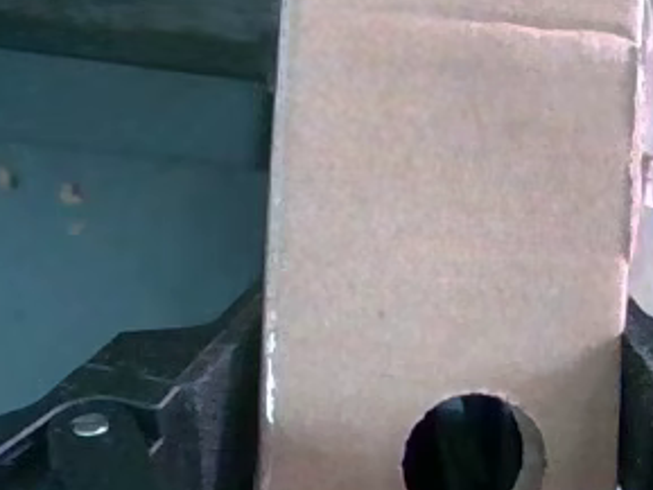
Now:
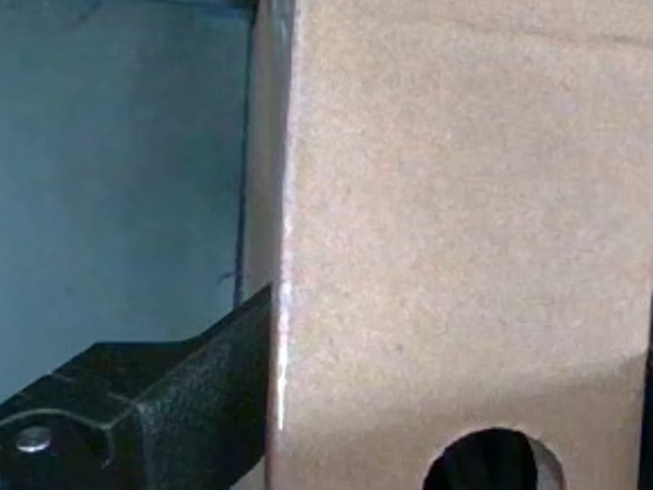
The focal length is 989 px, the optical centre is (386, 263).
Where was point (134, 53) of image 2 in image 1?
[196, 193]
